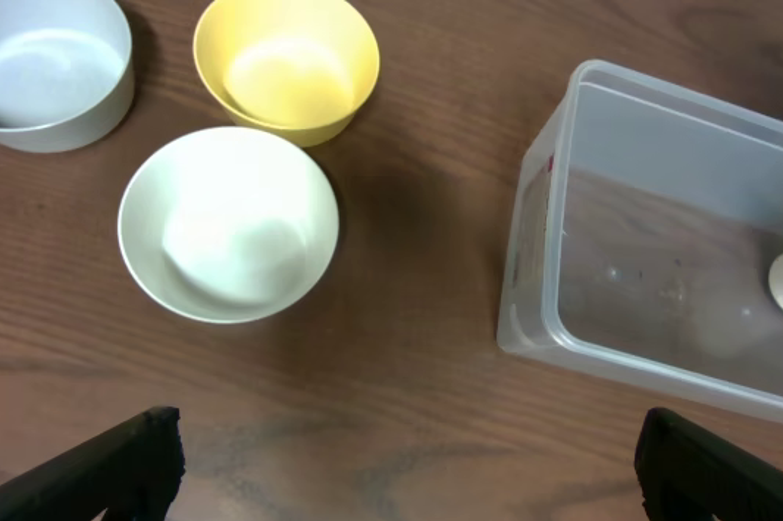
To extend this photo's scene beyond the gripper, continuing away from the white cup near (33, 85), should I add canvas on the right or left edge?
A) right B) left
A
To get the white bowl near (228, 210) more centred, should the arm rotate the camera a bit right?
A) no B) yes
A
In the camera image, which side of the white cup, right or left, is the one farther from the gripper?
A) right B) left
B
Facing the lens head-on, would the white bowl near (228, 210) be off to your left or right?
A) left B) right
B
